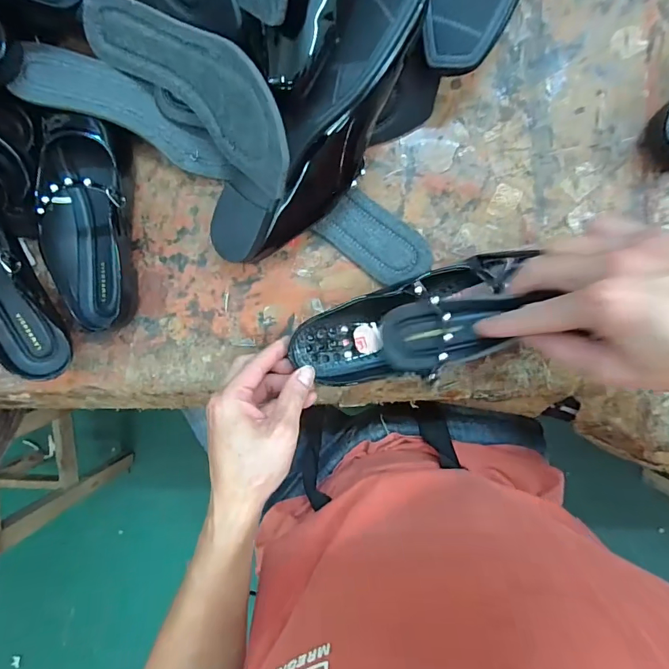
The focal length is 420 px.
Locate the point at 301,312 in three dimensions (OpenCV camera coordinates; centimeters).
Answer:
(-3.4, -2.1, 39.9)

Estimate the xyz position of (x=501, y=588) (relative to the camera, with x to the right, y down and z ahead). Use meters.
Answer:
(0.092, 0.144, 0.254)

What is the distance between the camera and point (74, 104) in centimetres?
34.6

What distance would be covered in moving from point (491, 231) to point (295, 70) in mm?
210

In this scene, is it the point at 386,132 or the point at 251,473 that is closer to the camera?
the point at 251,473

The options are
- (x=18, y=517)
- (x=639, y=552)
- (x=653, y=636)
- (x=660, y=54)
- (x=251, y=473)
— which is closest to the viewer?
(x=653, y=636)

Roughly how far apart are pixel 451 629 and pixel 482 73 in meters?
0.410

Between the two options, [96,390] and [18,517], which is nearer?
[96,390]

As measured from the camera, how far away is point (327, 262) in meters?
0.395

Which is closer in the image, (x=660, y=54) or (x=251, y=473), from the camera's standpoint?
(x=251, y=473)

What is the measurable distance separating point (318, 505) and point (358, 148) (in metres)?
0.327

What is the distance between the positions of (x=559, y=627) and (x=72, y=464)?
38.74 inches

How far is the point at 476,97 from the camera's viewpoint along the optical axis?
0.382 metres

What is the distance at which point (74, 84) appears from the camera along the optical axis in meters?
0.346

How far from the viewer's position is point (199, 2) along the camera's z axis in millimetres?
306

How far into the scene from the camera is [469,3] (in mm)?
323

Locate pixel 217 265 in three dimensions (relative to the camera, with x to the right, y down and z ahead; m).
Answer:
(-0.115, -0.067, 0.399)

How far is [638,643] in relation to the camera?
0.214 m

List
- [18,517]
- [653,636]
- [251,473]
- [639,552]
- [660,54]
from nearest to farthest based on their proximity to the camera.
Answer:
[653,636], [251,473], [660,54], [18,517], [639,552]

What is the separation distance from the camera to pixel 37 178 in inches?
13.91

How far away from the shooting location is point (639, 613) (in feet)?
0.755

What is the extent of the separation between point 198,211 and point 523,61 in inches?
12.13

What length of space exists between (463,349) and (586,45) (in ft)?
0.884
